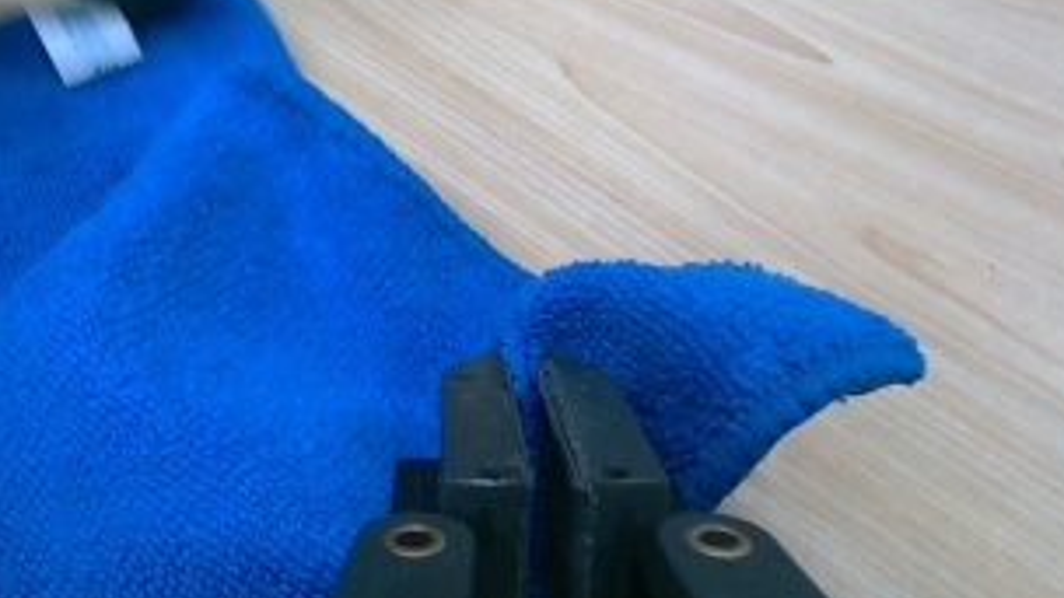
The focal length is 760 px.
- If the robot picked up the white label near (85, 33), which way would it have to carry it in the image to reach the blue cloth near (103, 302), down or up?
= down
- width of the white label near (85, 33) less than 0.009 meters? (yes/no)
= No
